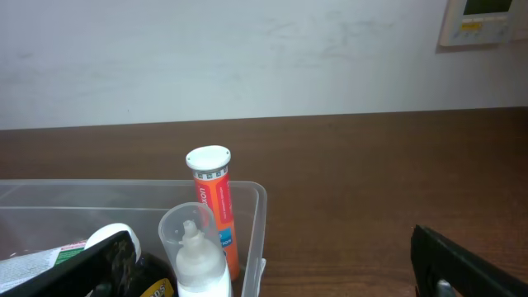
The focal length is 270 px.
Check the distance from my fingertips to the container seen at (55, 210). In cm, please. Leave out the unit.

28.5

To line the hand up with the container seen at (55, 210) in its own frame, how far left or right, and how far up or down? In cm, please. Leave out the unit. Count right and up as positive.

-21.7, -10.5

